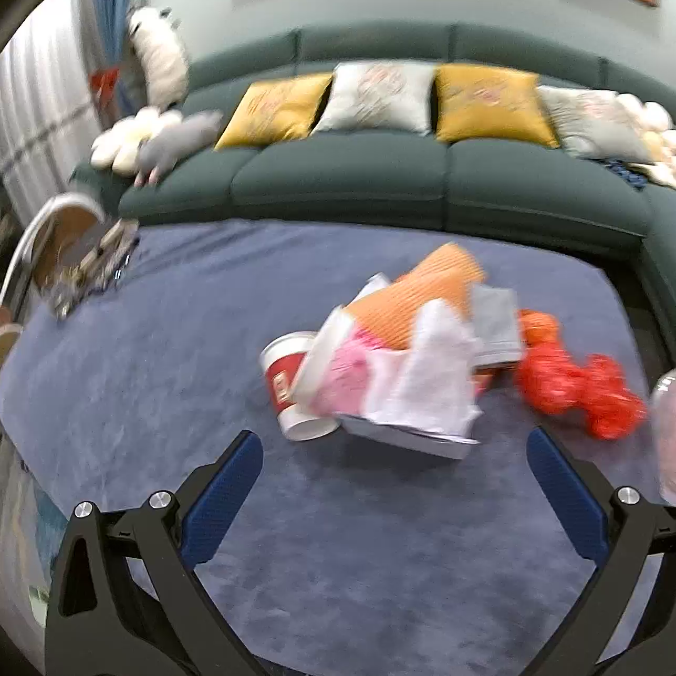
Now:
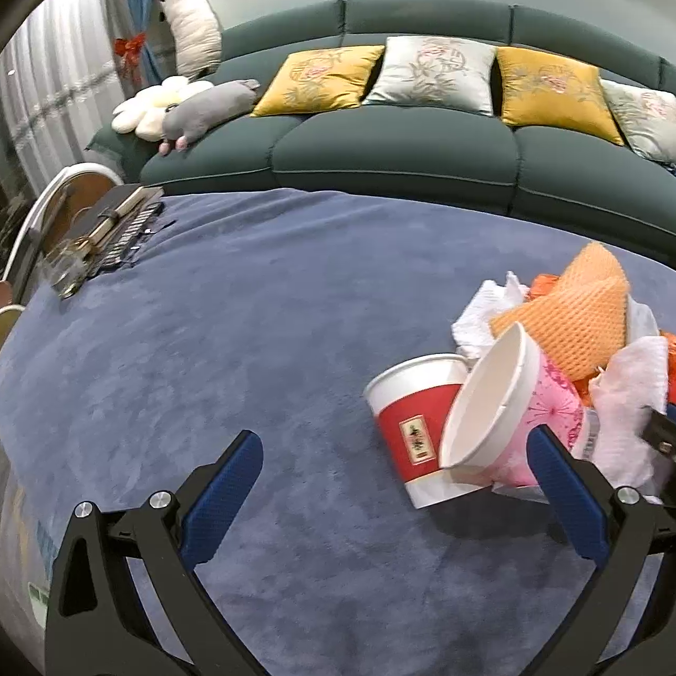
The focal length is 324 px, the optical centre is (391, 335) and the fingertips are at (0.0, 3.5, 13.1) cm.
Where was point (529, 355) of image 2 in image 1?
[337, 324]
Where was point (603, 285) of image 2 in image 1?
[441, 274]
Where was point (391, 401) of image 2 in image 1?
[269, 365]
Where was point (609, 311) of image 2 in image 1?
[445, 294]
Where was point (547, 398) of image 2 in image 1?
[350, 355]
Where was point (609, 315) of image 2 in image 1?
[445, 298]
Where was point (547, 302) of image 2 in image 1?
[385, 290]
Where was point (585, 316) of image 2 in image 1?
[418, 299]
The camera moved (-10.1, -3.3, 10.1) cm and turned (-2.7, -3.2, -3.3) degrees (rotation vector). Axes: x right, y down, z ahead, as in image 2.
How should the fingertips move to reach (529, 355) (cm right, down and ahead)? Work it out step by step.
Match in image 1: (337, 324)
Lens distortion: small
Without the rotation = (337, 324) rotated by (2.7, 3.2, 3.3) degrees = (356, 306)
Shift in x = 356 - 529 = -173 px
Pixels from centre = 356 - 391 = -35 px
Depth = (focal length · move right - pixels from centre · move ahead) / shift = (324 · (-10.1) - (-35) · 10.1) / (-173) = (-3272.4 - (-353.5)) / (-173) = -2918.9 / (-173) = 16.9 cm
Right of the camera ≈ 7.7 cm
Down from the camera ≈ 1.1 cm
From the fingertips = (right, down, depth) - fingertips = (7.7, 1.1, 16.9) - (0.0, 3.5, 13.1) = (7.7, -2.4, 3.8) cm
Is that point where the fingertips would close? no
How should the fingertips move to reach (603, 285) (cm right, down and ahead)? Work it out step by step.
Match in image 1: (441, 274)
Lens distortion: too large to triangulate
Estimated depth ≈ 22.0 cm
Right of the camera ≈ 17.1 cm
Down from the camera ≈ -4.0 cm
From the fingertips = (right, down, depth) - fingertips = (17.1, -4.0, 22.0) - (0.0, 3.5, 13.1) = (17.1, -7.5, 8.9) cm
Is that point where the fingertips would close? no
